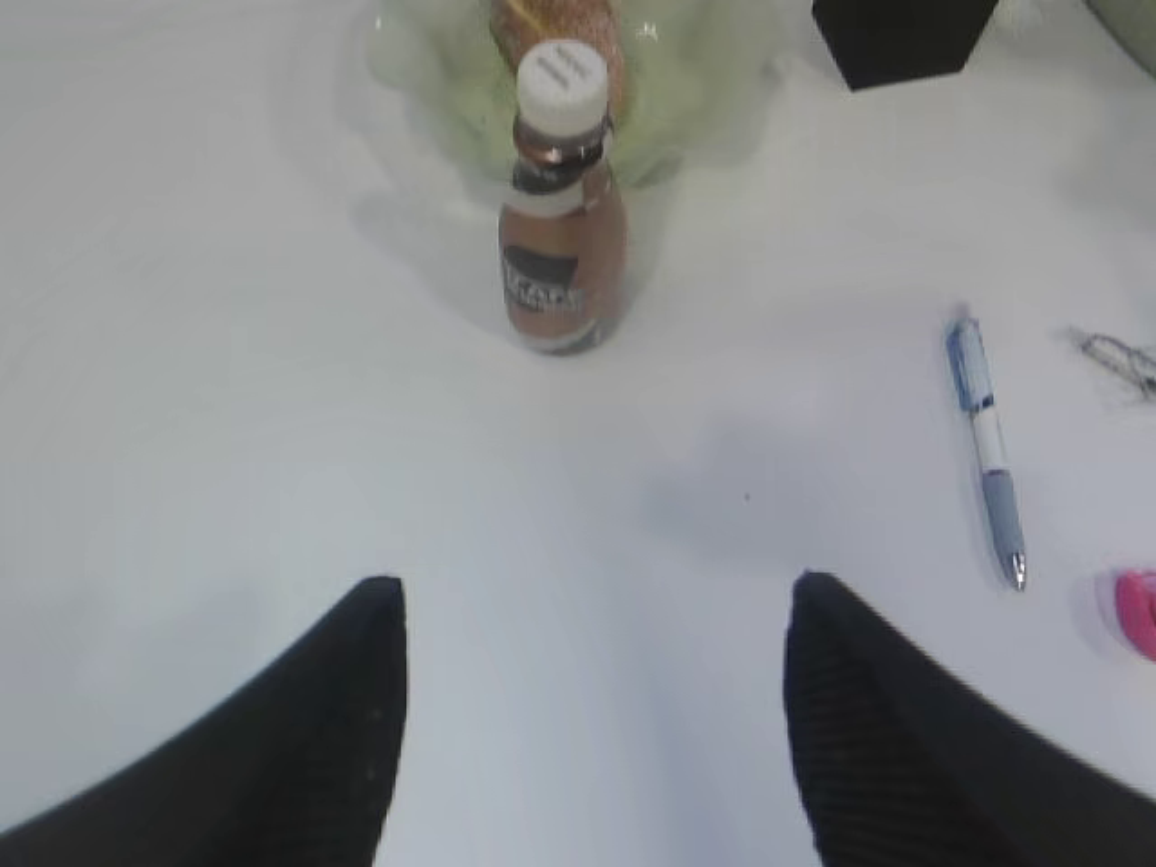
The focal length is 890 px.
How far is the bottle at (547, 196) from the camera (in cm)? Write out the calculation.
True size ≈ 4.5 cm
Edges: (508, 196), (618, 196)
Size in the image = 618 - 508 = 110 px
Depth = focal length × true size / size in the image = 890 × 4.5 / 110 = 36.4 cm
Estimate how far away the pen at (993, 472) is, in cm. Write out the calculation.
True size ≈ 13.4 cm
Edges: (959, 321), (1020, 588)
Size in the image = √((1020 - 959)² + (588 - 321)²) = 274 px
Depth = focal length × true size / size in the image = 890 × 13.4 / 274 = 43.5 cm
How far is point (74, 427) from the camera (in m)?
0.43
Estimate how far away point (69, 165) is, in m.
0.50
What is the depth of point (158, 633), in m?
0.39
